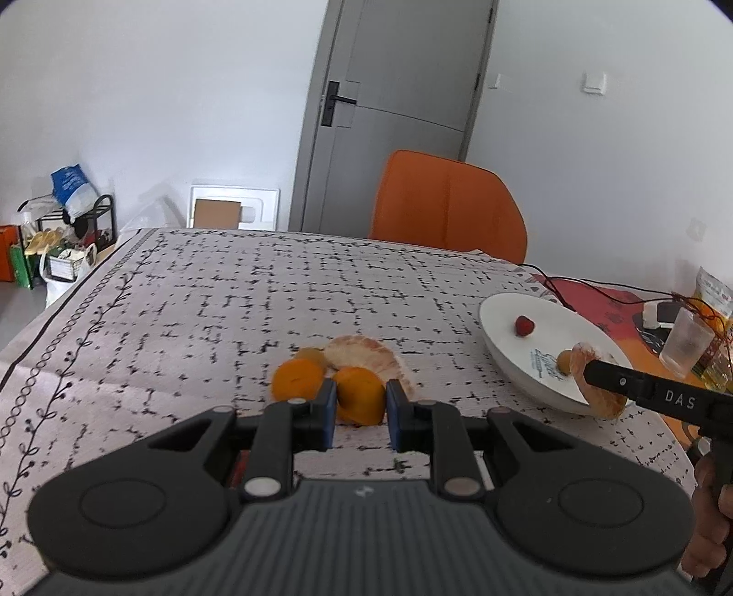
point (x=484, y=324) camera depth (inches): 13
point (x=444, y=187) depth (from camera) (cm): 85
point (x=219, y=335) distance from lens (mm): 280
